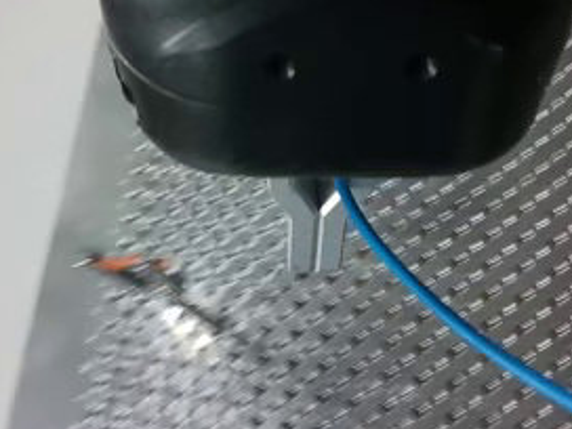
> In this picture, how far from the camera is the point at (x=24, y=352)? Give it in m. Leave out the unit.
0.445
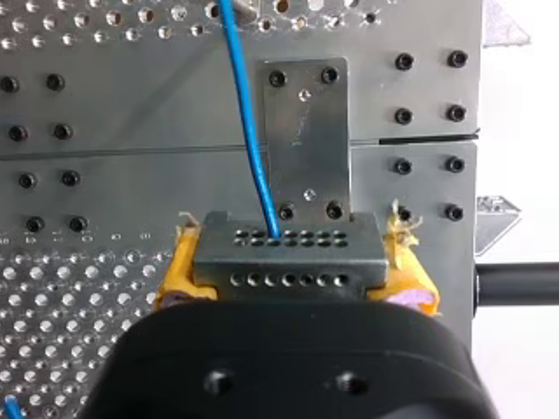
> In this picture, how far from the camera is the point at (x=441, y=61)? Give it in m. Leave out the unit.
0.303
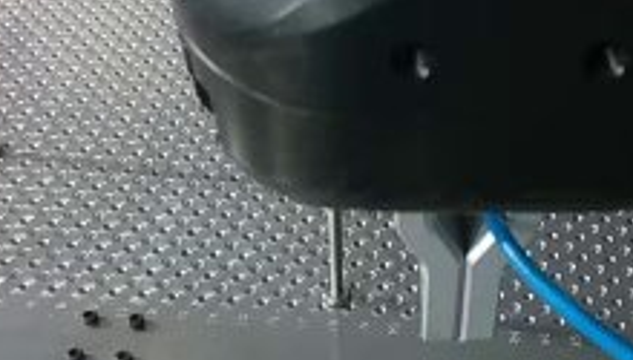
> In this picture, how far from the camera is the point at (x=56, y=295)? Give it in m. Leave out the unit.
0.600
